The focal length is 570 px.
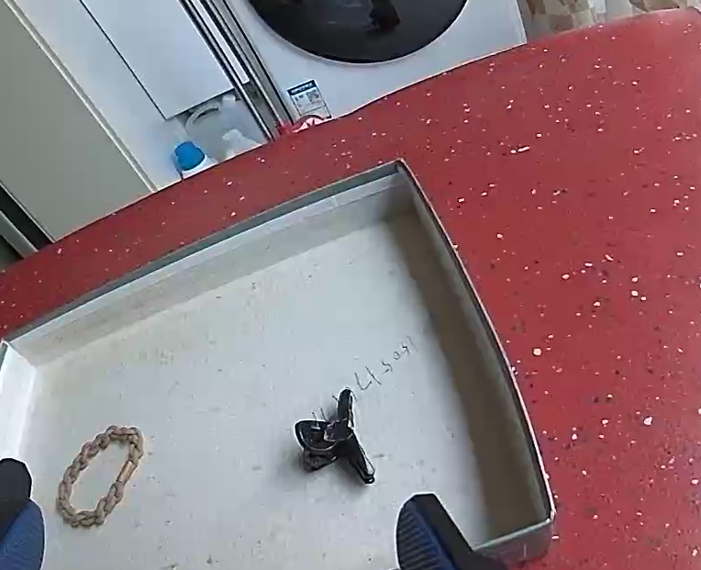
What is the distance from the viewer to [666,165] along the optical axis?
28.9 cm

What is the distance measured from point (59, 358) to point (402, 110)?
12.12 inches

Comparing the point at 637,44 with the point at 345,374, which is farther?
the point at 637,44

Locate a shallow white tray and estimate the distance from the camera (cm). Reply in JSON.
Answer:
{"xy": [500, 374], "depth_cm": 21.4}

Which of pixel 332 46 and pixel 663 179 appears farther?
pixel 332 46

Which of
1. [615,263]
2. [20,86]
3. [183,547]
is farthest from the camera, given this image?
[20,86]

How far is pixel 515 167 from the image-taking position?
0.329 m

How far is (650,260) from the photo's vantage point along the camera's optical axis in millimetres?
253

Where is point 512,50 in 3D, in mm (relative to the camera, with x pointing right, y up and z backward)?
(139, 189, -419)

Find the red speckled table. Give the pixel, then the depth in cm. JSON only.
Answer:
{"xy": [693, 283], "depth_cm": 23.6}

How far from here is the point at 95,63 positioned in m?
0.974

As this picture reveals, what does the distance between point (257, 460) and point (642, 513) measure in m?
0.170

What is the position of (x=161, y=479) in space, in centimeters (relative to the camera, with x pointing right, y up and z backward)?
(-9.1, -9.5, -25.4)

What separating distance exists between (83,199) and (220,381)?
872 mm

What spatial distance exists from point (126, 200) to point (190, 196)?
2.212ft

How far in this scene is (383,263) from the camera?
305mm

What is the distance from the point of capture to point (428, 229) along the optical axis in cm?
30.5

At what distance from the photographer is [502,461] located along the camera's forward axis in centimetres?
21.0

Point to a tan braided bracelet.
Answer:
[101,475]

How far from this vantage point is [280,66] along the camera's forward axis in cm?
117.5
